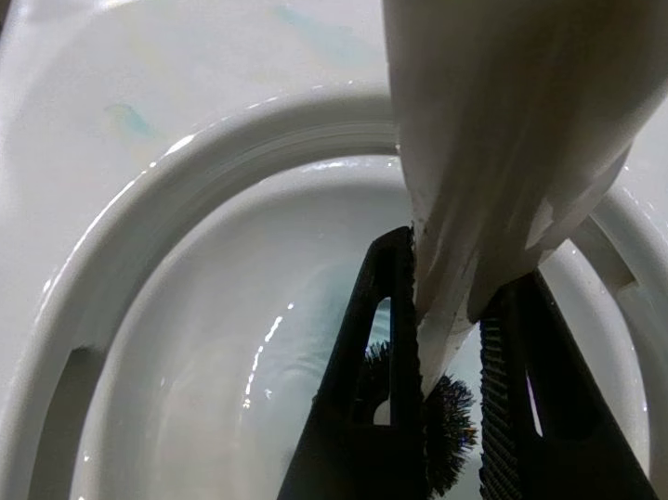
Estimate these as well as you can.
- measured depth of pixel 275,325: 15.0 inches
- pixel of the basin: 179,391
